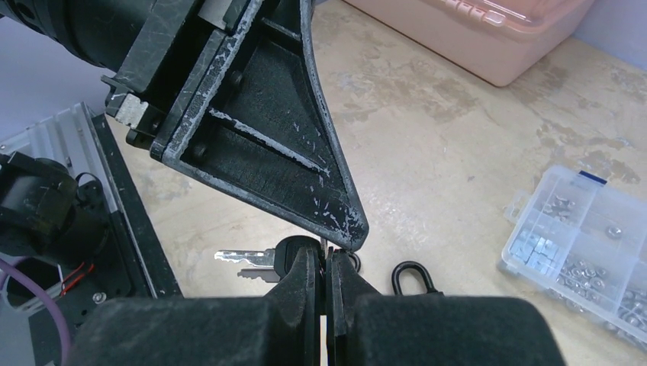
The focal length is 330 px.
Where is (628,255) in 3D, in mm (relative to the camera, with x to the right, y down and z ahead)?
(286, 65, 313)

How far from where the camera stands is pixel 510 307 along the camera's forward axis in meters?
0.034

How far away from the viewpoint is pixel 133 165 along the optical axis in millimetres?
498

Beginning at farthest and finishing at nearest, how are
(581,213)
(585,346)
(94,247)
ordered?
(94,247) → (581,213) → (585,346)

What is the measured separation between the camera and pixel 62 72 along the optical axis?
1.744 feet

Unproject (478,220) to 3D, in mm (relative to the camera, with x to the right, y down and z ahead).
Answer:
(176, 39, 392)

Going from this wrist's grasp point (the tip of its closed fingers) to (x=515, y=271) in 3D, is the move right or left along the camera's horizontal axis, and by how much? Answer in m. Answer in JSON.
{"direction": "right", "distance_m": 0.192}

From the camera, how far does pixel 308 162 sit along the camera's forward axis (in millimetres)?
132

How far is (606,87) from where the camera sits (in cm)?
47.5

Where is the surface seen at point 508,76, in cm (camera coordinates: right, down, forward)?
(25.6, -15.9, 47.0)

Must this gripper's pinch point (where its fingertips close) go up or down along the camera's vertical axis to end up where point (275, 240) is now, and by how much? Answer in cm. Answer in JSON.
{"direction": "down", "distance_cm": 3.9}

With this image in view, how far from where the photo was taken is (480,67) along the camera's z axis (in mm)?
489

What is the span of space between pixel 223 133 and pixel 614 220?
1.290ft

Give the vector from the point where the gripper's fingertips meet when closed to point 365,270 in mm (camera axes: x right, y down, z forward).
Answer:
(42, 68, 228)

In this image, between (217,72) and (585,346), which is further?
(585,346)

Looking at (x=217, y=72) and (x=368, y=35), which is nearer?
(x=217, y=72)

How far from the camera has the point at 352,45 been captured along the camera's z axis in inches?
23.07

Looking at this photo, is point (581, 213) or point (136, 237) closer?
point (581, 213)

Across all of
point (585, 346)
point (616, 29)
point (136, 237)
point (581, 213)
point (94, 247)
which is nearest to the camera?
point (585, 346)

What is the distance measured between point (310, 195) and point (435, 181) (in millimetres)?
324

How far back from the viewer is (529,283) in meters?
0.348

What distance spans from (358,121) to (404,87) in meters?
0.099

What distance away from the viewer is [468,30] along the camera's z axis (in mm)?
458

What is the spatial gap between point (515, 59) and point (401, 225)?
10.85 inches

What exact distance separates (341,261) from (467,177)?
1.169ft

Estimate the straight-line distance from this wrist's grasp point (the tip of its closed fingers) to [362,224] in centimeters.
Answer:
2.1

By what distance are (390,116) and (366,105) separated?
0.042 m
